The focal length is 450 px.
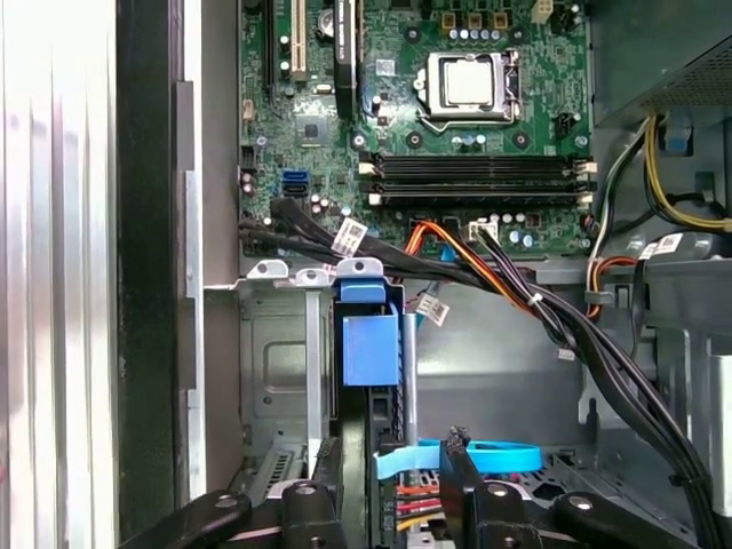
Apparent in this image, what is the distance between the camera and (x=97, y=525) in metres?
0.316

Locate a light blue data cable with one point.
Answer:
(503, 456)

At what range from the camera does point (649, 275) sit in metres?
0.254

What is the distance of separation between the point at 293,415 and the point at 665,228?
0.982ft

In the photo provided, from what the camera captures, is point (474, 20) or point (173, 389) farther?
point (474, 20)

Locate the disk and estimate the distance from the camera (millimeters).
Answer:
(372, 344), 167 millimeters

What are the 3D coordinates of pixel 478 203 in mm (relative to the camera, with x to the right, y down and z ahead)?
(75, -51, 300)

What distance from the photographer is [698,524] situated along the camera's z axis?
19.8cm

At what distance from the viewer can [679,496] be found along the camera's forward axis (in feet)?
0.684

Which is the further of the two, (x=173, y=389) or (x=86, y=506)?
(x=86, y=506)

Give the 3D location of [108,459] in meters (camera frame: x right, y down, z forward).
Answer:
(-0.183, 0.127, 0.318)

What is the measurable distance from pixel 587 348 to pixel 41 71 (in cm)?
40.3

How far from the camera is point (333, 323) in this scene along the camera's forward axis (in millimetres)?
172

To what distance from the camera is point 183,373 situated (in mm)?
154

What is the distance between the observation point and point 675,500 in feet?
0.791

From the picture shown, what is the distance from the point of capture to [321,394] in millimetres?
172

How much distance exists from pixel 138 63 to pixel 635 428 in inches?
9.95

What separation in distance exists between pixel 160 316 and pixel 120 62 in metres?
0.086

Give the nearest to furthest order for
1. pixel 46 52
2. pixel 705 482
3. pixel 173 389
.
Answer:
pixel 173 389 → pixel 705 482 → pixel 46 52
